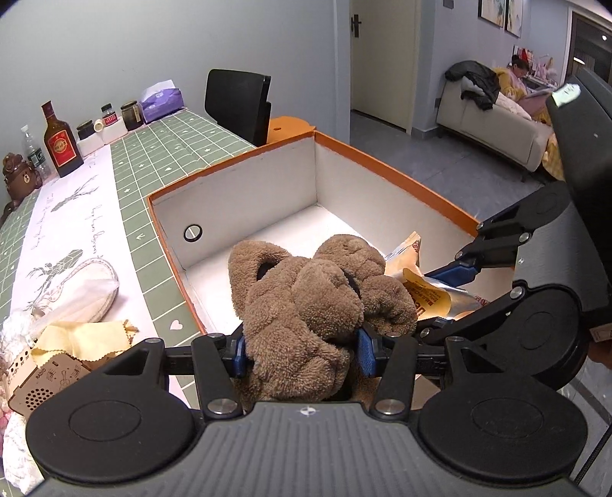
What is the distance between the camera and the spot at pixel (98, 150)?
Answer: Approximately 71.0 centimeters.
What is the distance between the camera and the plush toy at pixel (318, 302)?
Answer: Approximately 12.0 centimeters.
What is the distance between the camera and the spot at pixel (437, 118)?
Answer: Approximately 211.6 centimeters.
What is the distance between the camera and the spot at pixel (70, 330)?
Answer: Approximately 21.8 centimeters.
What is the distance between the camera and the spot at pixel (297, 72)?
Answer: Approximately 113.1 centimeters.
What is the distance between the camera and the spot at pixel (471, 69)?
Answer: Approximately 168.9 centimeters.
